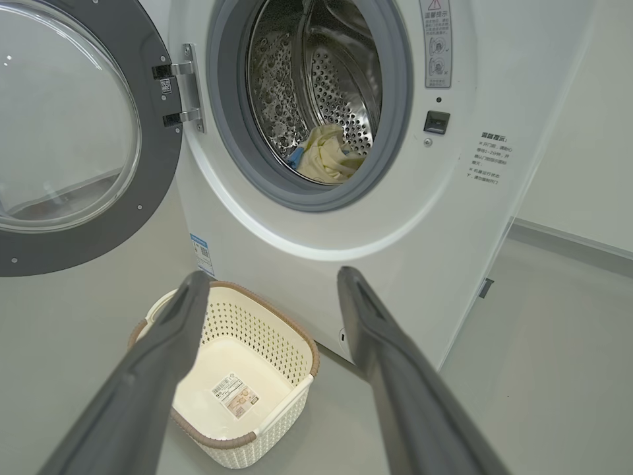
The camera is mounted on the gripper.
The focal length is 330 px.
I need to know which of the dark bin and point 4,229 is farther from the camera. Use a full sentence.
I don't see any dark bin in this image.
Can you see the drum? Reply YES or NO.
YES
